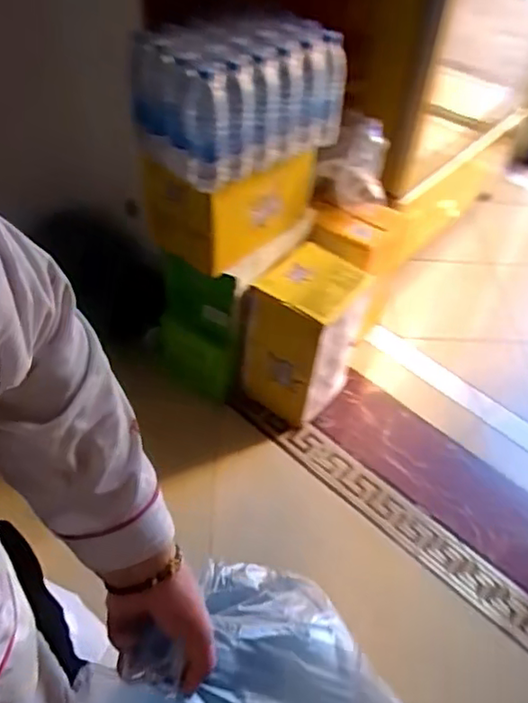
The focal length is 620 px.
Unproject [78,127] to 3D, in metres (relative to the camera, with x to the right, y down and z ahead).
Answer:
(-0.485, -0.588, 1.692)

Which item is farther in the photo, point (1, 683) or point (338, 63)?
point (338, 63)

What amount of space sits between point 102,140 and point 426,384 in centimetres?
113.2

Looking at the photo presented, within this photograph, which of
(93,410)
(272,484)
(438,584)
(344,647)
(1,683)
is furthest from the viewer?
(272,484)

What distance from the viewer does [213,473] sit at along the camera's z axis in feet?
5.272

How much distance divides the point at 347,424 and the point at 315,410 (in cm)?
10.4

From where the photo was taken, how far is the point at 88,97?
1.608 m

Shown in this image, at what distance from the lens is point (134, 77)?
4.114ft

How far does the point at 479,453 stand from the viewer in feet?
5.507

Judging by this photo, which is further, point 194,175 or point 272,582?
point 194,175

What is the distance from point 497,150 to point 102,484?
257.9 cm

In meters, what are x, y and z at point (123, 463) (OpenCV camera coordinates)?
(-0.096, 0.078, 0.428)

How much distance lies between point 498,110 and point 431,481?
5.863 ft

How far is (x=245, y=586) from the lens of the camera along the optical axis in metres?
0.603

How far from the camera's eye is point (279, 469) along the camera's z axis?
1.607m

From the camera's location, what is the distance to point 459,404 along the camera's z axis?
1.786 m

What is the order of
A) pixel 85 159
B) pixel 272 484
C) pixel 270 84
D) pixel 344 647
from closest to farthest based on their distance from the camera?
pixel 344 647 → pixel 270 84 → pixel 272 484 → pixel 85 159

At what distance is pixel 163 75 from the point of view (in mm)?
1189

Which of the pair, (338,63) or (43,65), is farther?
(43,65)

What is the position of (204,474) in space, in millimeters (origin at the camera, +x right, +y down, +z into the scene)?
(-150, 319, 1591)

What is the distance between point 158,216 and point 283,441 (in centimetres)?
65.0

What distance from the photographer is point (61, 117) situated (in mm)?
1688

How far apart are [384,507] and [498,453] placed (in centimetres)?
39.1
